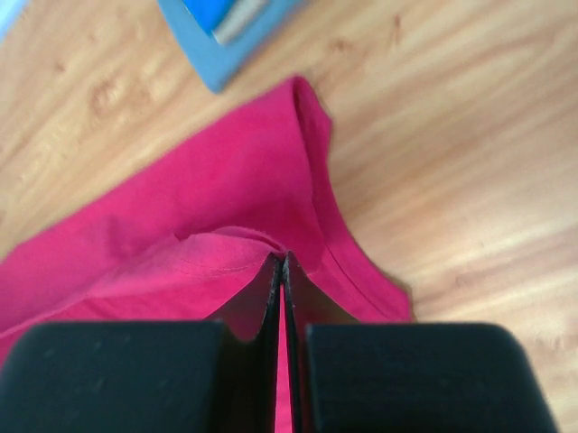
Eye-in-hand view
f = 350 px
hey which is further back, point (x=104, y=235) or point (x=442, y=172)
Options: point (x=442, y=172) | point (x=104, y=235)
point (x=104, y=235)

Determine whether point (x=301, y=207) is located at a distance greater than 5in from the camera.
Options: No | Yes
Yes

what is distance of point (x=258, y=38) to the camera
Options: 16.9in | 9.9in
9.9in

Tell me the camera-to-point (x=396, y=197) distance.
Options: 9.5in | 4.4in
9.5in

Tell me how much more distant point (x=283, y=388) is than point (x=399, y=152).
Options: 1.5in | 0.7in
1.5in

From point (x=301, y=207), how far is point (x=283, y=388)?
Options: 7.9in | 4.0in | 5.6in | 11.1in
5.6in

